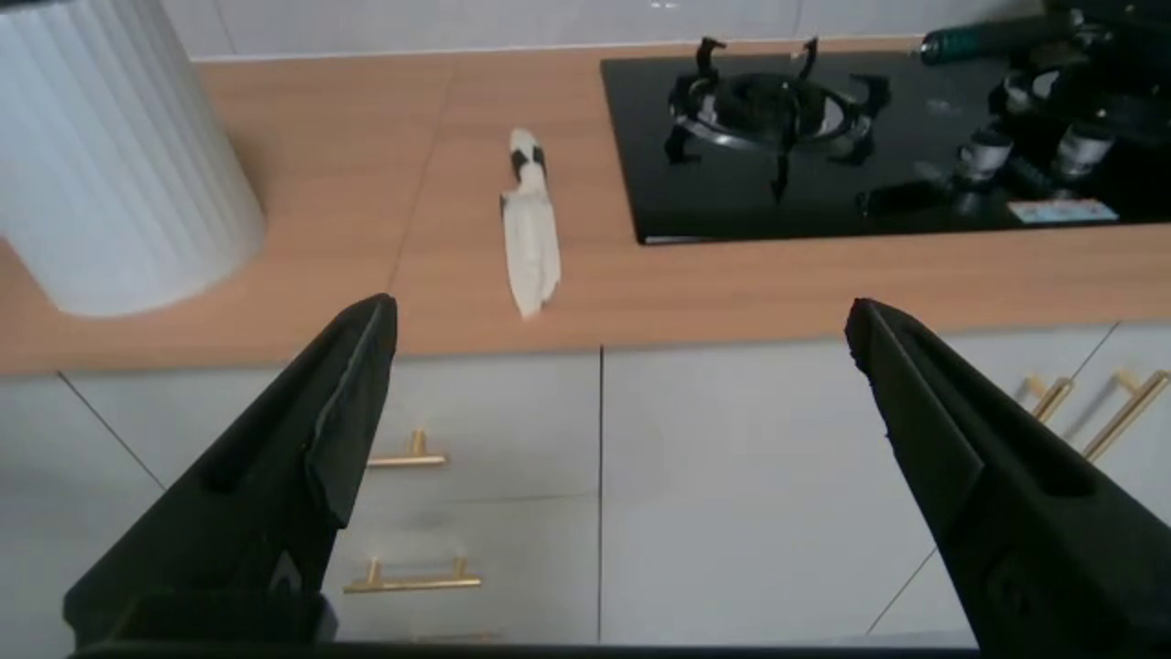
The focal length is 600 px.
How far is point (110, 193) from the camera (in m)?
0.38
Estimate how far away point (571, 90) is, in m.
0.63
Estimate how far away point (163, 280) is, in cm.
41.4
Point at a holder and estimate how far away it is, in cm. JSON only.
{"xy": [112, 165], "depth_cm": 37.0}
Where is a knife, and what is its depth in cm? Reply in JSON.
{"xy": [531, 246], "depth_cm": 42.8}
